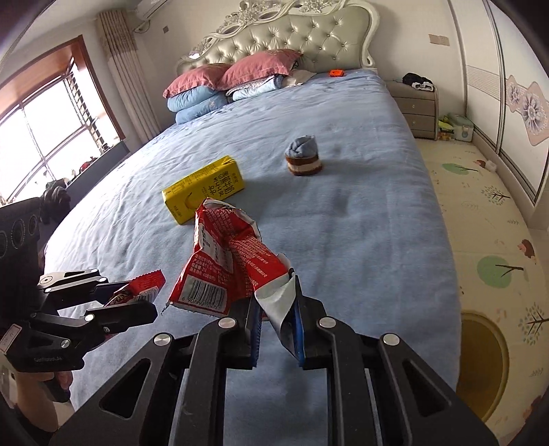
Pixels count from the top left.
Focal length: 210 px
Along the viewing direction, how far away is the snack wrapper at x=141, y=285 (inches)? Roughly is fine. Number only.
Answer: 6
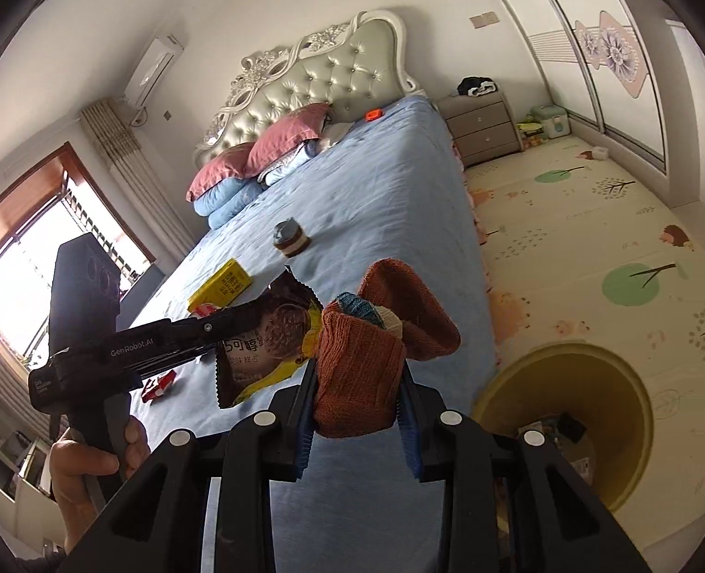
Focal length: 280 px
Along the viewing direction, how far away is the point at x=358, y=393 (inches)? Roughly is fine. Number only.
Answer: 4
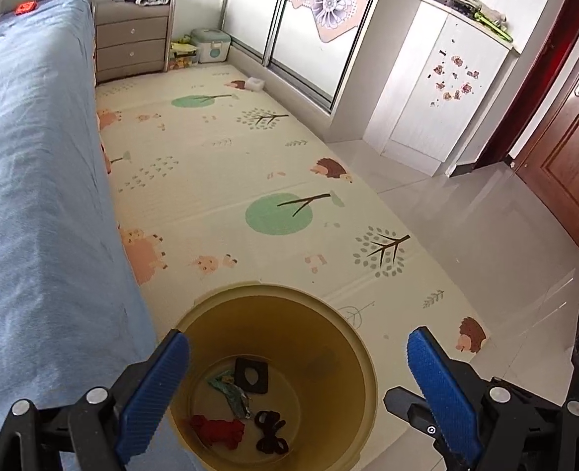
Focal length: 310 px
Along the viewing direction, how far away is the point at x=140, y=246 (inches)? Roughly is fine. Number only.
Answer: 29
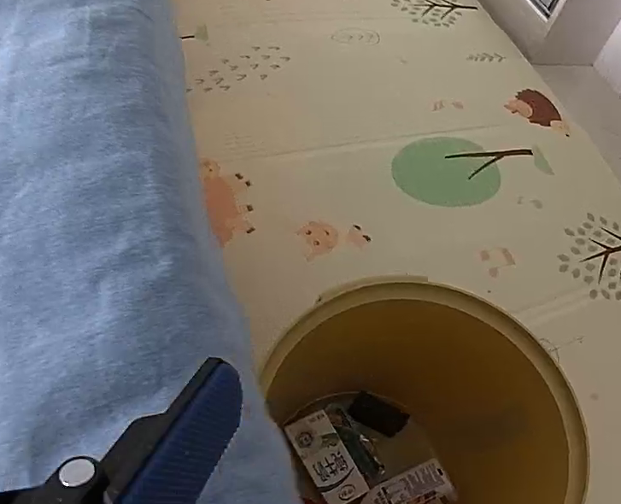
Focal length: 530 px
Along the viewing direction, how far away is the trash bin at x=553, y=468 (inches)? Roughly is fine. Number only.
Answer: 16
